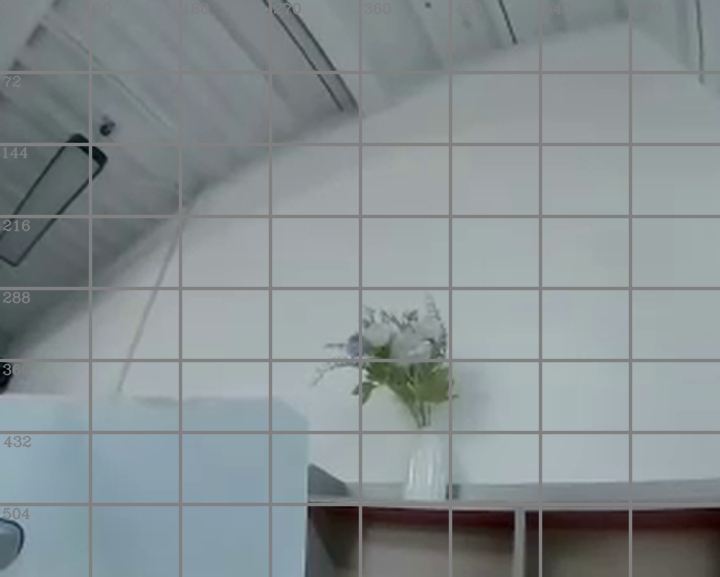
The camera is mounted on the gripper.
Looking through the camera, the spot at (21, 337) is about 2.91 m away.
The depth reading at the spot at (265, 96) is 1.83 m.
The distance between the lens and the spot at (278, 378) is 0.94 m.
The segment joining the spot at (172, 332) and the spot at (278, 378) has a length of 0.63 m.
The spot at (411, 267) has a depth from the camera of 0.98 m.
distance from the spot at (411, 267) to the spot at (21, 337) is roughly 3.87 m
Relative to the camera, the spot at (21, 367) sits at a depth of 2.36 m.
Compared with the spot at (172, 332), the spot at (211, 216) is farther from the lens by 0.47 m.
